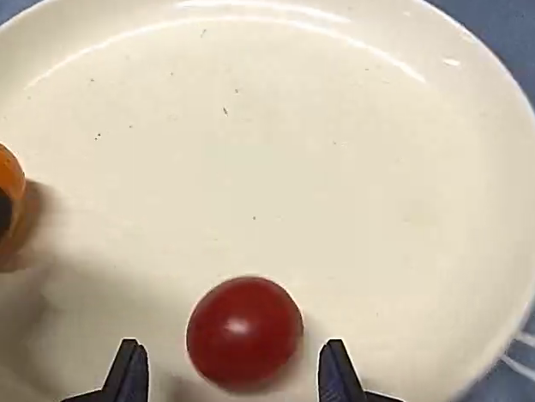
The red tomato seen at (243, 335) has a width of 3 cm.
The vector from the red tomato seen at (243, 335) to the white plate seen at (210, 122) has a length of 11 cm.
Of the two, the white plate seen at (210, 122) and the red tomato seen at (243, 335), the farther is the white plate.
